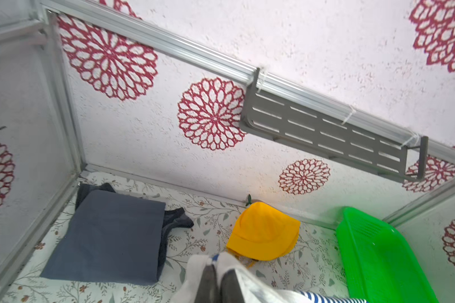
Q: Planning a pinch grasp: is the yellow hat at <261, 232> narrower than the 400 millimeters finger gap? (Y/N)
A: Y
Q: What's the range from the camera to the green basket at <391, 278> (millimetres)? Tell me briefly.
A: The distance between the lens and the green basket at <391, 278> is 689 millimeters.
